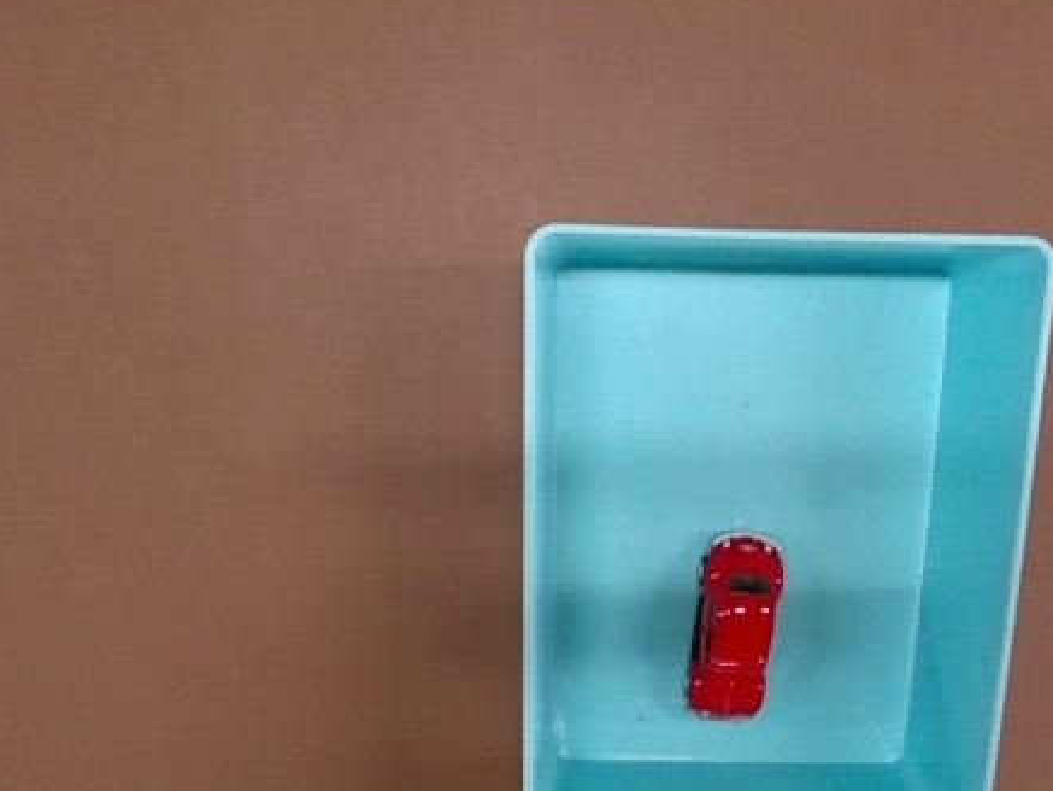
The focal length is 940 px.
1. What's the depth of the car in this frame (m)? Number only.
0.499
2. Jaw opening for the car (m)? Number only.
0.041
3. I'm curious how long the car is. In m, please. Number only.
0.102
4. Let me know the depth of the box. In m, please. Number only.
0.477
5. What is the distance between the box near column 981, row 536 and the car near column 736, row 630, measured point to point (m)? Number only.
0.135
